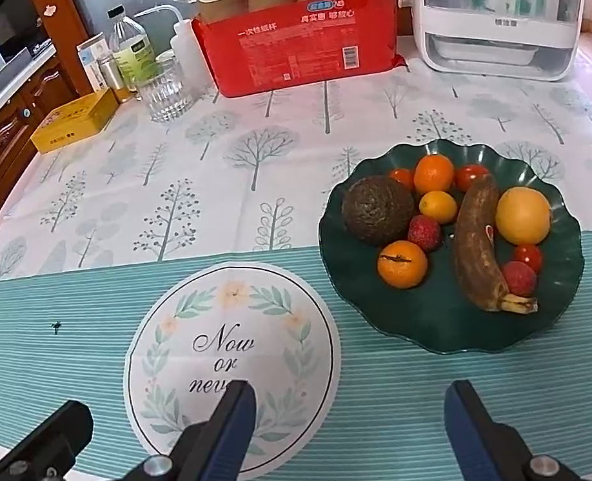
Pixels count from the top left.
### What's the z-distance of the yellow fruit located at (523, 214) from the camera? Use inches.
11.6 in from the camera.

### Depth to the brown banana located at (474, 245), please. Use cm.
29.0 cm, roughly.

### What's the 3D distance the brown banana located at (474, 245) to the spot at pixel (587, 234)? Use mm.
Best guess: 151 mm.

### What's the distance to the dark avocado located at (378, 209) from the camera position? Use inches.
I'd estimate 12.4 in.

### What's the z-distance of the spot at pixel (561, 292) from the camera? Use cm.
Maybe 26.4 cm.

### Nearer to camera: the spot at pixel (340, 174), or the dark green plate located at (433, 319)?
The dark green plate located at (433, 319).

